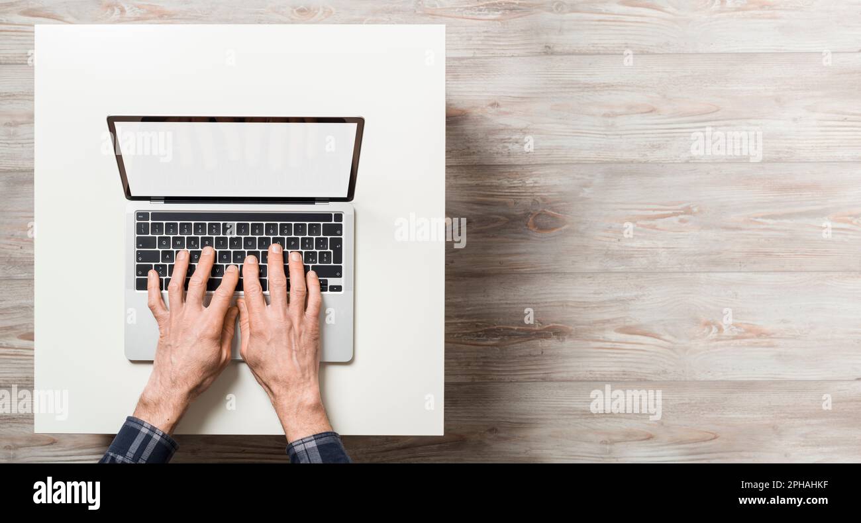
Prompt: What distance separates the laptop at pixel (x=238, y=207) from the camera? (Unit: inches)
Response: Somewhere near 33.6 inches.

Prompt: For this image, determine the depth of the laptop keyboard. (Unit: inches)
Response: Its depth is about 33.6 inches.

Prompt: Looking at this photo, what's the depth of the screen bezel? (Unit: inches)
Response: Around 33.9 inches.

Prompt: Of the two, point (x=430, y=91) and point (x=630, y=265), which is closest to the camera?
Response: Point (x=430, y=91) is nearer the lens.

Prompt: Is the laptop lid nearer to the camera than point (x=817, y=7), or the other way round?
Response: The laptop lid is closer to the camera.

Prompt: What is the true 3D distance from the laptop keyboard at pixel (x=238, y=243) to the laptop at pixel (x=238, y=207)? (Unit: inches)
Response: I get 1.8 inches.

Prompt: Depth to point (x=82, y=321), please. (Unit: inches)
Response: Its depth is about 33.9 inches.

